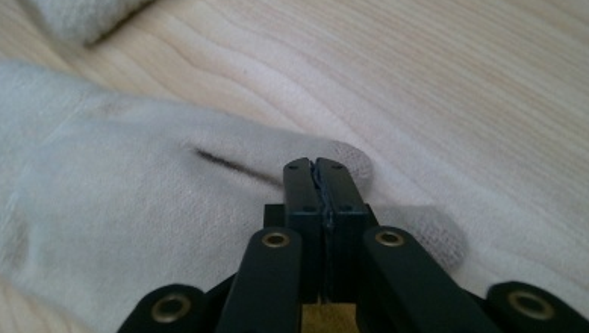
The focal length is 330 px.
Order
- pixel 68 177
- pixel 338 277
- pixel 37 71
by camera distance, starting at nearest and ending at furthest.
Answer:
pixel 338 277 < pixel 68 177 < pixel 37 71

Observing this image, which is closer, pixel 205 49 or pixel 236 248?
pixel 236 248

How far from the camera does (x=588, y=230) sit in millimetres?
113

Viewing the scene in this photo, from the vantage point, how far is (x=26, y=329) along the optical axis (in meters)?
0.112

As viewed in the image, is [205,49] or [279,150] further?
[205,49]

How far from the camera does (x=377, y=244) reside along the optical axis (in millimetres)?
68

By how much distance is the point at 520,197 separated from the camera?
117 mm

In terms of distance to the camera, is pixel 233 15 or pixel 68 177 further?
pixel 233 15

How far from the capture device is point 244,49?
14.4 cm

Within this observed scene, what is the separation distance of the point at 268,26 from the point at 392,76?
6.0cm

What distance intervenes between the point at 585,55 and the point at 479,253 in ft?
0.303

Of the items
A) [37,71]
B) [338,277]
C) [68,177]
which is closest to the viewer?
[338,277]

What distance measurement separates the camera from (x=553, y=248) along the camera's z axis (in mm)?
112

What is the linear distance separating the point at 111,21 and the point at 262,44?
0.231 ft

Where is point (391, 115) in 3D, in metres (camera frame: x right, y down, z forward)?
(0.038, -0.020, 0.130)

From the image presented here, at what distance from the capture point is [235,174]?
0.347 feet

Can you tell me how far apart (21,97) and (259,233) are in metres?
0.123

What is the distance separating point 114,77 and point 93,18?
26 millimetres

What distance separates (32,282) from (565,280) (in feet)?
0.548

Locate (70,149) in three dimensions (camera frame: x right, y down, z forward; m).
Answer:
(-0.077, -0.006, 0.109)

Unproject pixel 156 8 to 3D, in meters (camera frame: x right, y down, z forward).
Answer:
(-0.067, -0.077, 0.156)

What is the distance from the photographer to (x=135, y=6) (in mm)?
150

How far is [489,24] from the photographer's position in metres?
0.140
